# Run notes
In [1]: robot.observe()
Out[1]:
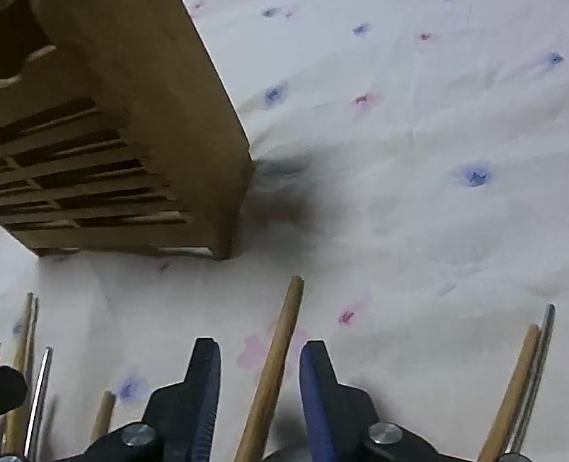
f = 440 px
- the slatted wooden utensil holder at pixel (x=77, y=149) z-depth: 15.1 centimeters
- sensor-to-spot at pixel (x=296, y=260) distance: 17.9 centimeters
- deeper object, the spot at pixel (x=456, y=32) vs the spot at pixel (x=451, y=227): The spot at pixel (x=456, y=32)
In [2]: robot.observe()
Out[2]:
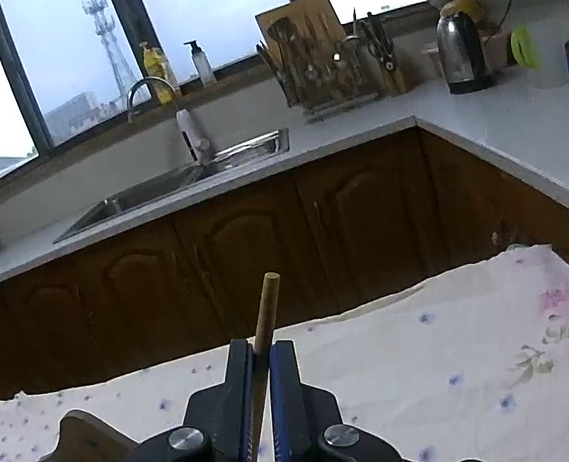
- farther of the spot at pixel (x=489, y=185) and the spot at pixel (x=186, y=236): The spot at pixel (x=186, y=236)
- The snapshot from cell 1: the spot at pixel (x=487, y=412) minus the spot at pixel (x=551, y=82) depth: -6.9 centimeters
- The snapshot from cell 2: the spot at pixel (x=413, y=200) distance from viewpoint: 124.3 centimeters
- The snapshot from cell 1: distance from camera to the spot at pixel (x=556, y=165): 16.2 centimeters
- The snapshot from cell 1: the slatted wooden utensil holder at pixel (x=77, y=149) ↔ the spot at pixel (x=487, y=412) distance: 17.2 centimeters
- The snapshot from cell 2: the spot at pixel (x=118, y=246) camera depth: 126.1 centimeters
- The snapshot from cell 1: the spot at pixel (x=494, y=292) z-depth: 14.2 centimeters
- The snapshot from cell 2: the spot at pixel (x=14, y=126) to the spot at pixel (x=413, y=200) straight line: 191.2 centimeters
